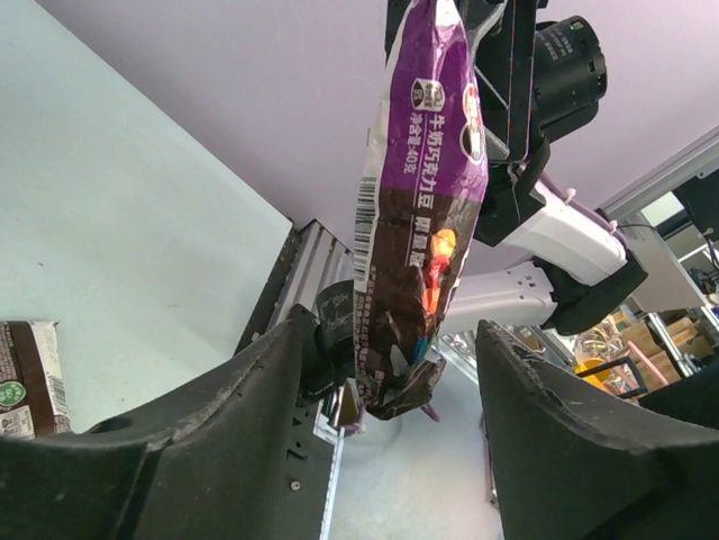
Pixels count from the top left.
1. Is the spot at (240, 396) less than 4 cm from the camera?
no
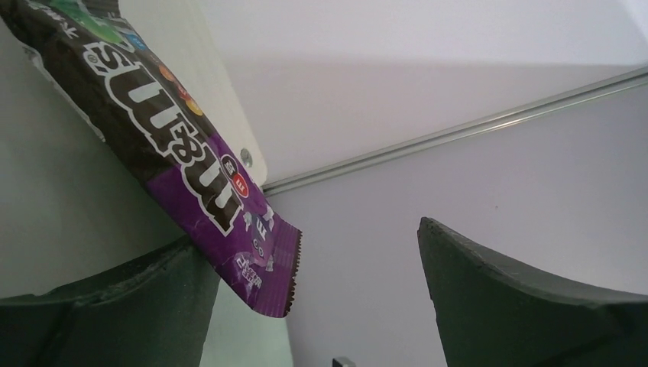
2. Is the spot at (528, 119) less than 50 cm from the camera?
no
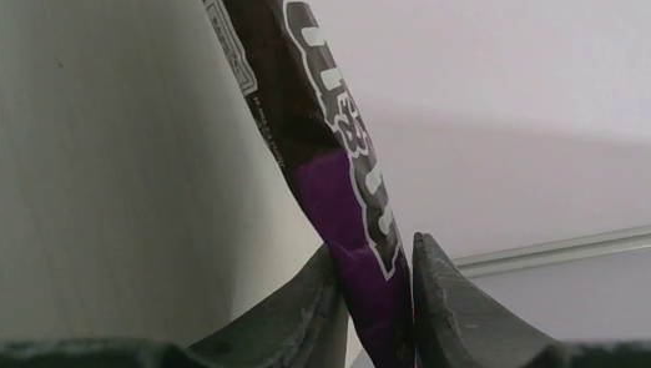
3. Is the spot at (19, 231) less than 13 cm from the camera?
yes
